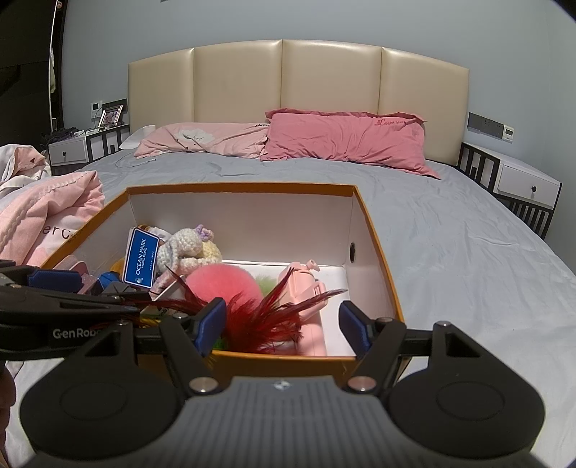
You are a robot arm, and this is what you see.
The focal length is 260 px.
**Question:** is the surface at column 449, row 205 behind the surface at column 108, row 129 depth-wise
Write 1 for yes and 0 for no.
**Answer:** 0

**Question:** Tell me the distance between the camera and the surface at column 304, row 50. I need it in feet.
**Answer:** 3.4ft from the camera.

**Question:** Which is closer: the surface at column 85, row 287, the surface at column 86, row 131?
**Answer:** The closer one is the surface at column 85, row 287.

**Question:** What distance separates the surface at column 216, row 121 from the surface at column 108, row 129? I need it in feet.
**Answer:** Roughly 2.3ft in a straight line.

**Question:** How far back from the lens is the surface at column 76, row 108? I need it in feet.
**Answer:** Maybe 4.6ft.

